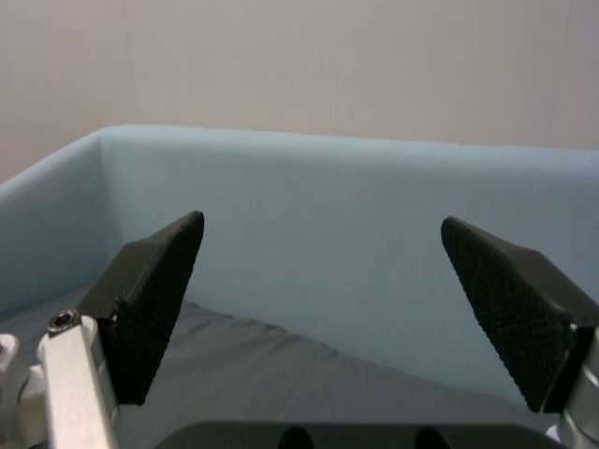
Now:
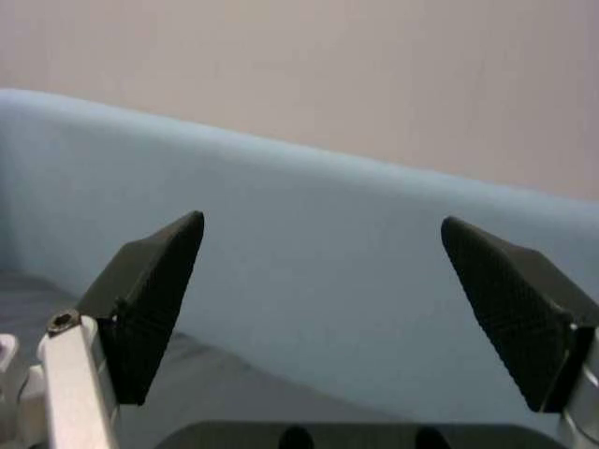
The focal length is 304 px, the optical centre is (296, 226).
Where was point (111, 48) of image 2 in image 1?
[192, 75]
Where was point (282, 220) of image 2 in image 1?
[362, 213]
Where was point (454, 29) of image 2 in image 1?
out of view
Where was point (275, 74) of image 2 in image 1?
[344, 72]
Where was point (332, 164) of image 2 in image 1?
[410, 153]
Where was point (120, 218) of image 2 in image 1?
[212, 227]
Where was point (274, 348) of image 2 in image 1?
[361, 334]
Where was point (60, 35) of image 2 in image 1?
[148, 72]
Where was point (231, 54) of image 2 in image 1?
[300, 61]
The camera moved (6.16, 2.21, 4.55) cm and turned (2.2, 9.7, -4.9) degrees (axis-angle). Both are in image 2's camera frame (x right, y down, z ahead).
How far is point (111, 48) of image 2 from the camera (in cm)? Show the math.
Same point in image 1: (192, 75)
Lens distortion: small, but non-square pixels can throw off triangulation
Depth ≈ 79.7 cm
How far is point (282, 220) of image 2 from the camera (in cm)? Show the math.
Same point in image 1: (362, 213)
Lens distortion: small
Corrected for the turn = (362, 213) rotated by (-2.2, -9.7, 4.9) degrees = (310, 228)
Disparity in x = 310 - 282 = 28 px
Pixels from centre = 310 - 296 = 14 px
Depth = (focal length × move right - pixels from centre × move ahead) / disparity = (304 × 6.16 - 14 × 4.55) / 28 = (1872.64 - 63.7) / 28 = 1808.94 / 28 = 64.6 cm
